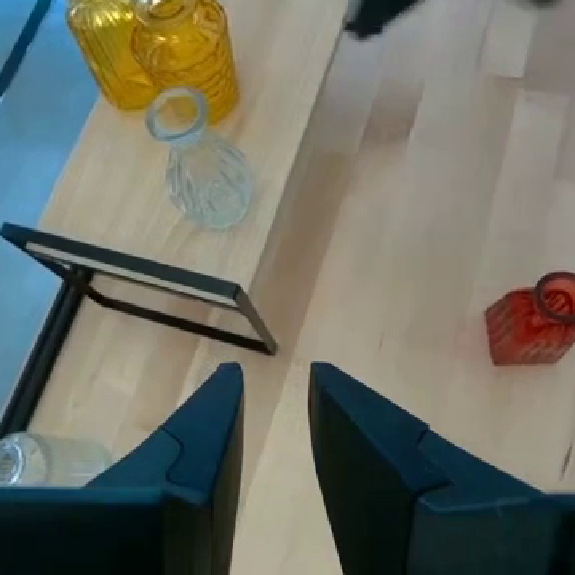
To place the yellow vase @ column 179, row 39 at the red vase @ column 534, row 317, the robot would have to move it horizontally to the right in the image.
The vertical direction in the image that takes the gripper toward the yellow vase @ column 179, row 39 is up.
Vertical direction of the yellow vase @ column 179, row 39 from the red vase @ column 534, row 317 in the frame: up
